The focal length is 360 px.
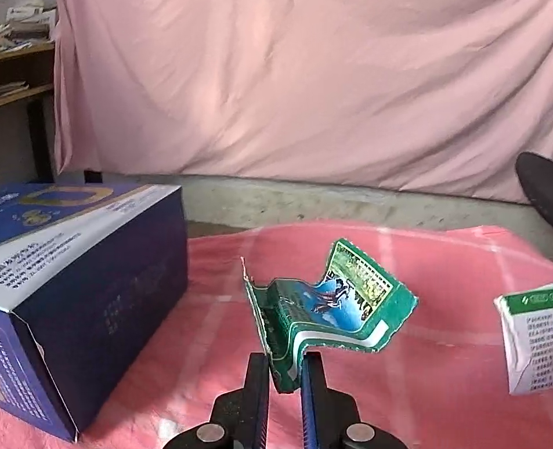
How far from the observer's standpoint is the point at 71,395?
108mm

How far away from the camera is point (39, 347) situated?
0.09 metres

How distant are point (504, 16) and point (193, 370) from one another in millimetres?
1182

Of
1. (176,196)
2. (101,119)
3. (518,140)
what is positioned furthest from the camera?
(101,119)

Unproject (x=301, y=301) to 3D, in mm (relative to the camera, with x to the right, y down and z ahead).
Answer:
(10, 30, 136)

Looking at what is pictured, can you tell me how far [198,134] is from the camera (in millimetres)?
1102

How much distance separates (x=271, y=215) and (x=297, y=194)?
0.13m

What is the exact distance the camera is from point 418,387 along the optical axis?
152 mm

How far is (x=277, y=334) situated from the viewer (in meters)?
0.13

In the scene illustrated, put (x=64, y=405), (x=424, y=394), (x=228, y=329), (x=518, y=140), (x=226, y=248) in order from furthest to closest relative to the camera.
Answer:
(x=518, y=140), (x=226, y=248), (x=228, y=329), (x=424, y=394), (x=64, y=405)

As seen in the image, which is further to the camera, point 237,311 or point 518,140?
point 518,140

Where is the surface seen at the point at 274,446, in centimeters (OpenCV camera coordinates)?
(-0.1, 8.7, 12.1)

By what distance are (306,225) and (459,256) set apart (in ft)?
0.41

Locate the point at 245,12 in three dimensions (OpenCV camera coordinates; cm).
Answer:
(-9.0, -63.5, 92.3)

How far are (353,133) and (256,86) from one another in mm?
319

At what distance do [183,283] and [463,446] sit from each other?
18.3 centimetres

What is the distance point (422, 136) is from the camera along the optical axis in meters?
0.99

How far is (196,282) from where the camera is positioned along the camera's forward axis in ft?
0.73

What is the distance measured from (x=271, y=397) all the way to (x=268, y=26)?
1033 millimetres

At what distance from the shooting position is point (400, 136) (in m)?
1.00

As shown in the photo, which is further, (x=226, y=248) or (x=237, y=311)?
(x=226, y=248)

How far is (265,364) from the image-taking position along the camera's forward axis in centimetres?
10.7

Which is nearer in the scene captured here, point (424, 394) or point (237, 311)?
point (424, 394)
